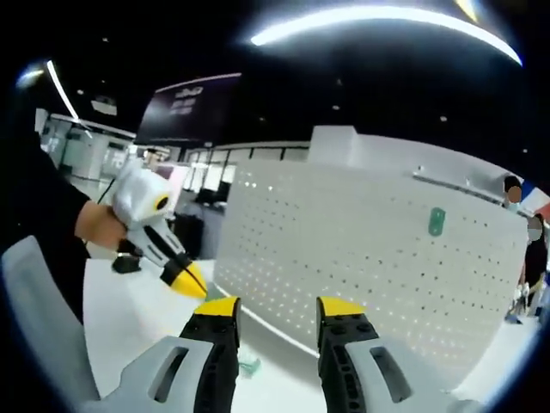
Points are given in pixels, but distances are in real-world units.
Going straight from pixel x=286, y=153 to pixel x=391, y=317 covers 404.8 centimeters.
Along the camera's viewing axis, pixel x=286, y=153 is 397.6 centimeters out.
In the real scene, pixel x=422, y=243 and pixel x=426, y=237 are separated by 1.2 centimeters, point to point.
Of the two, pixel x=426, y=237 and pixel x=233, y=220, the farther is pixel x=233, y=220.
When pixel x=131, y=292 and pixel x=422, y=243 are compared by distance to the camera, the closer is pixel x=422, y=243.
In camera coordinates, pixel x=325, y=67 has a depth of 171.6 centimeters.
